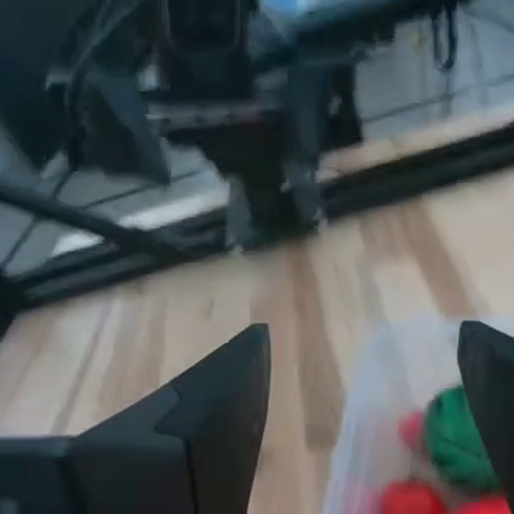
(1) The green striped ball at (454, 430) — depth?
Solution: 26.0 cm
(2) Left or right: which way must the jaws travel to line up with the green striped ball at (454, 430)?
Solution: Right
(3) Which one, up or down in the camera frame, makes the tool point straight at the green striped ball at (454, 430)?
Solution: Down
